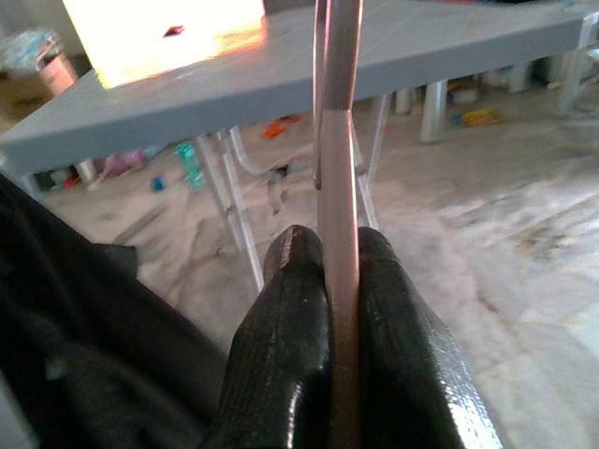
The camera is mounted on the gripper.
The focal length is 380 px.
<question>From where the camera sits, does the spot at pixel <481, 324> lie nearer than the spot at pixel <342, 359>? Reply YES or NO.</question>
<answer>NO</answer>
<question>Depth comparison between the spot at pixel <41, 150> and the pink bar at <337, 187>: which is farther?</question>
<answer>the spot at pixel <41, 150></answer>
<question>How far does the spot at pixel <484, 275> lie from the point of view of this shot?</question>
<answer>about 109.2 centimetres</answer>
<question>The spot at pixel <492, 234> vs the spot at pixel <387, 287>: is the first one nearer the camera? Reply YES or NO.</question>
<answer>NO</answer>
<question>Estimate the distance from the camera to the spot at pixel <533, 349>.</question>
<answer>about 89.1 centimetres</answer>
